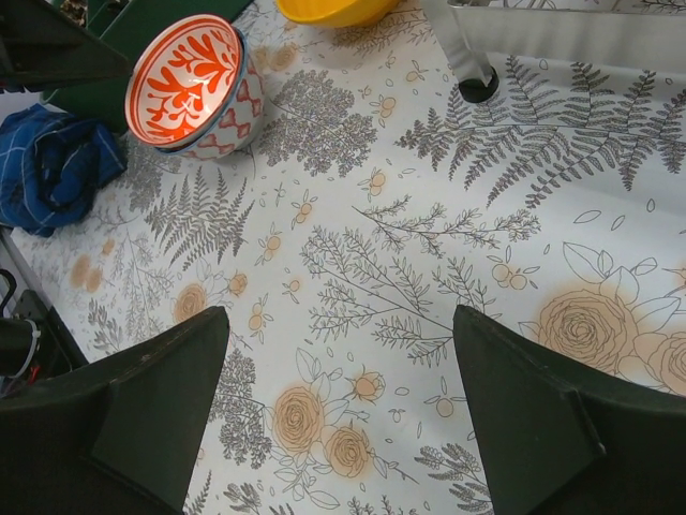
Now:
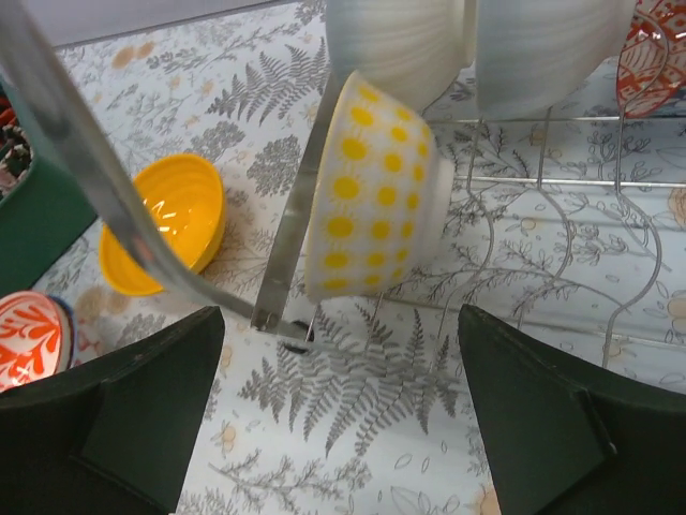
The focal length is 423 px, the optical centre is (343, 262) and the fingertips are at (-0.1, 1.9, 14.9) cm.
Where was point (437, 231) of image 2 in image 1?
out of view
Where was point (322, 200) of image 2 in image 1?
out of view
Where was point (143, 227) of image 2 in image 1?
out of view
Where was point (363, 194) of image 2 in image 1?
out of view
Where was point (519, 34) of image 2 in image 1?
out of view
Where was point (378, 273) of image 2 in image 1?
out of view
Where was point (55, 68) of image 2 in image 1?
out of view
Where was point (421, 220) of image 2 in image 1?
out of view
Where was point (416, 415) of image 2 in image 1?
[619, 169]
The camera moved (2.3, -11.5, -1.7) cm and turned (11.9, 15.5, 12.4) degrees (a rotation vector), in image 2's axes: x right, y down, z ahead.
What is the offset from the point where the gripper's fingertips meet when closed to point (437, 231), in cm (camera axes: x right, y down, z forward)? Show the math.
In image 1: out of view, so can't triangulate
Depth by eye ≈ 19.0 cm
Right of the camera = (x − centre x) × depth ÷ focal length = (437 − 343) × 19.0 ÷ 423 = 4.2 cm
Down from the camera = (y − centre y) × depth ÷ focal length = (231 − 262) × 19.0 ÷ 423 = -1.4 cm
From the fingertips = (right, down, depth) − fingertips = (4.2, -1.4, 19.0) − (-0.1, 1.9, 14.9) = (4.3, -3.3, 4.1) cm
Between the fingers? no
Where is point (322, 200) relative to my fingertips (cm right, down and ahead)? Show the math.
In image 1: out of view, so can't triangulate
Depth by eye ≈ 16.6 cm
Right of the camera = (x − centre x) × depth ÷ focal length = (322 − 343) × 16.6 ÷ 423 = -0.8 cm
Down from the camera = (y − centre y) × depth ÷ focal length = (200 − 262) × 16.6 ÷ 423 = -2.4 cm
From the fingertips = (right, down, depth) − fingertips = (-0.8, -2.4, 16.6) − (-0.1, 1.9, 14.9) = (-0.7, -4.3, 1.7) cm
Between the fingers? no
